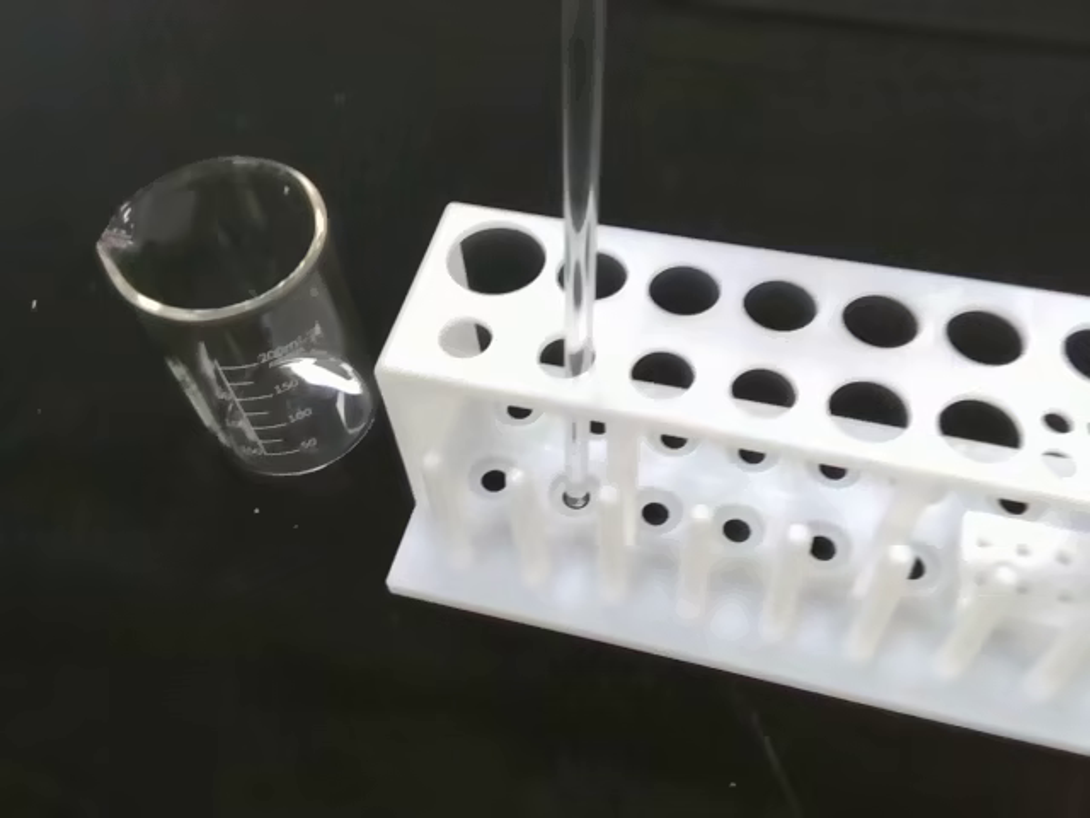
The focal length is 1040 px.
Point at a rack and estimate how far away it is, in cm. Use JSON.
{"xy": [751, 496], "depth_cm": 36.4}
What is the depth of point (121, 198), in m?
0.474
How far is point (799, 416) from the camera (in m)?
0.282
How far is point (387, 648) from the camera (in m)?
0.344
